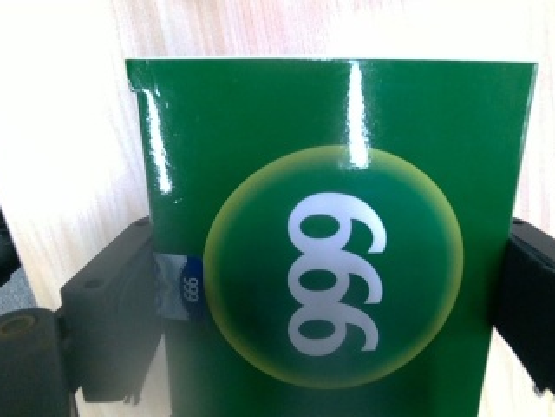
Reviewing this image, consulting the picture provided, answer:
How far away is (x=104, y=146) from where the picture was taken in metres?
0.193

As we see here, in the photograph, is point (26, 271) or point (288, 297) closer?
point (288, 297)

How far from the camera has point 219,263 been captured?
7.9 cm

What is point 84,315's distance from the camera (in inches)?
2.59

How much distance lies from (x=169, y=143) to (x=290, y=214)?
0.027 meters

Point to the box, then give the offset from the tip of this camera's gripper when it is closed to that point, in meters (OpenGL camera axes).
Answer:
(332, 235), offset (-0.002, 0.001, 0.037)

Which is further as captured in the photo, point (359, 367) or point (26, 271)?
point (26, 271)

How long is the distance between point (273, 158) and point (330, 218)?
0.016 meters

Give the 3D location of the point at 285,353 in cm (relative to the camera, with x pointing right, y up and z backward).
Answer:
(0.2, -3.2, -8.2)

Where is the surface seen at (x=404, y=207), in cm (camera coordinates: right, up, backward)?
(2.5, 0.0, -7.3)

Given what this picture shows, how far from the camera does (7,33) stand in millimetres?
182

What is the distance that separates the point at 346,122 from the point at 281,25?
12.9 cm

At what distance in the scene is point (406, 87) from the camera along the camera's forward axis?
68 mm

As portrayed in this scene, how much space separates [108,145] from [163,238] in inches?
5.29

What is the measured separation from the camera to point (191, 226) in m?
0.078

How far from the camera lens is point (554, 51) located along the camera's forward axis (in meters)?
0.176

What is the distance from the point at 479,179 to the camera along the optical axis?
0.072 metres

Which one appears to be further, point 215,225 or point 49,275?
point 49,275
